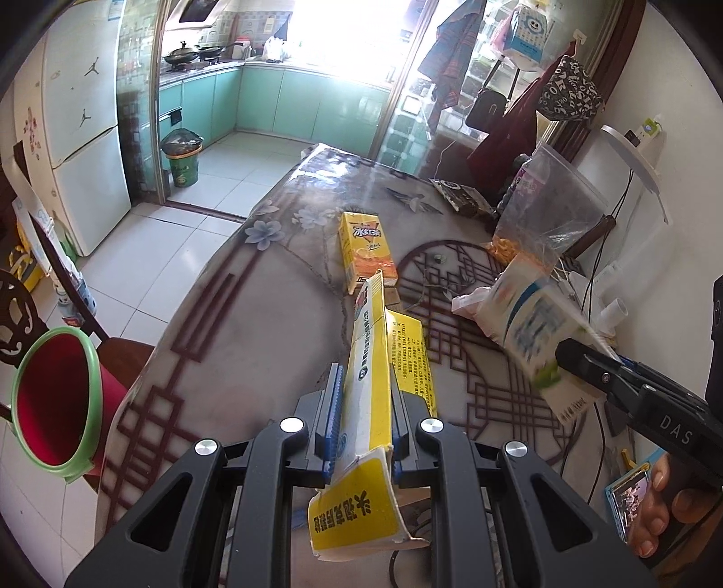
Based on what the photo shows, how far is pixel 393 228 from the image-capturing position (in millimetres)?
476

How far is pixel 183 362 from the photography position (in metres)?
0.240

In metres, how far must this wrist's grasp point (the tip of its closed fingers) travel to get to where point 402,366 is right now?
0.022

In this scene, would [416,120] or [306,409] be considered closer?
[306,409]

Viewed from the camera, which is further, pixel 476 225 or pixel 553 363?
pixel 476 225

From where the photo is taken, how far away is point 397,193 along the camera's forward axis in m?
0.561

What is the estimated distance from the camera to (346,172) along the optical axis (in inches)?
22.03

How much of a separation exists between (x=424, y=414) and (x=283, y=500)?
56 millimetres

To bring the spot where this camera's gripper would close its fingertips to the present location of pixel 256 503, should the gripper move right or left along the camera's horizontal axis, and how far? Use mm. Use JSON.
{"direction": "left", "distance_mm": 23}

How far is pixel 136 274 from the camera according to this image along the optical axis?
40.98 inches

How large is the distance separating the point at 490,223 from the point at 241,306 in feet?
1.891

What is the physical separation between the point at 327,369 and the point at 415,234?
0.304 metres

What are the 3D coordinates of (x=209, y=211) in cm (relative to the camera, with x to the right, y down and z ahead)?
(-91.6, -55.6, 142.3)

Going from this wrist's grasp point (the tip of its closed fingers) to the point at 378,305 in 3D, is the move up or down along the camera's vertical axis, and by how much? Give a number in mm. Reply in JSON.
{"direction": "up", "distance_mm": 34}

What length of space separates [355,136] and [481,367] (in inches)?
98.48

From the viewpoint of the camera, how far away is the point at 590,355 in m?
0.111

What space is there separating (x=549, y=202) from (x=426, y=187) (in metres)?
0.303

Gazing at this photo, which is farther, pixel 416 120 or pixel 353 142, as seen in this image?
pixel 353 142

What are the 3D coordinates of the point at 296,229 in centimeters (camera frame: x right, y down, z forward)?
(-10.0, -11.4, 40.3)

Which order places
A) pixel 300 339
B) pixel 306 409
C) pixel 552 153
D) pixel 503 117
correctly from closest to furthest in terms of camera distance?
pixel 306 409, pixel 300 339, pixel 552 153, pixel 503 117

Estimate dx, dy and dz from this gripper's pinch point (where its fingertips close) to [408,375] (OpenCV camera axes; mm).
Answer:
(23, 0, 4)

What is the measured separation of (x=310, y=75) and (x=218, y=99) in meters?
0.826

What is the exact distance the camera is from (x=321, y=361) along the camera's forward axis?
0.954 ft

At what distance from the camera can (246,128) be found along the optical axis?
2.206 meters

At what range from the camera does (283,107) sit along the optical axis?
2.034 meters

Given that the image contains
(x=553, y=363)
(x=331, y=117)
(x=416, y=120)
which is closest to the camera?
(x=553, y=363)

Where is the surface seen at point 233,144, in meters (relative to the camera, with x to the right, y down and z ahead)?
(-1.163, -1.446, 2.014)
